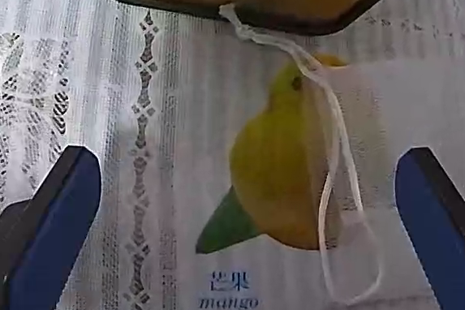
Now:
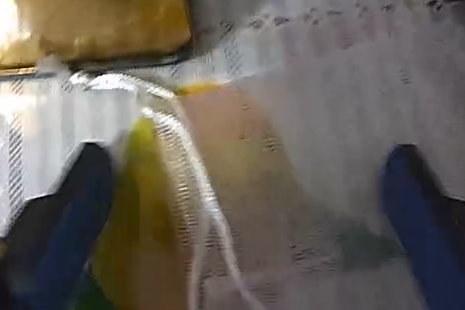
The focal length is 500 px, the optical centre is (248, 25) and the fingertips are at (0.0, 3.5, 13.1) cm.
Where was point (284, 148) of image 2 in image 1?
[386, 121]
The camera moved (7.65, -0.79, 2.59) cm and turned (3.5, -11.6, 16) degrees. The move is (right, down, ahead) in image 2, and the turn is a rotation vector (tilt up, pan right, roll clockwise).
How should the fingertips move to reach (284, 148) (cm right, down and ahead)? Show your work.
Match in image 1: (386, 121)
Lens distortion: small
With the camera's turn undone = (386, 121) rotated by (-3.5, 11.6, -16) degrees = (533, 101)
Parallax in x = 533 − 284 = 249 px
Pixels from centre = 533 − 248 = 285 px
Depth = (focal length × move right − pixels from centre × move ahead) / parallax = (500 × 7.65 − 285 × 2.59) / 249 = (3825 − 738.15) / 249 = 3086.85 / 249 = 12.4 cm
Right of the camera = (x − centre x) × depth / focal length = (284 − 248) × 12.4 / 500 = 0.9 cm
Down from the camera = (y − centre y) × depth / focal length = (148 − 25) × 12.4 / 500 = 3.1 cm
From the fingertips = (right, down, depth) − fingertips = (0.9, 3.1, 12.4) − (0.0, 3.5, 13.1) = (0.9, -0.4, -0.7) cm
Between the fingers? yes
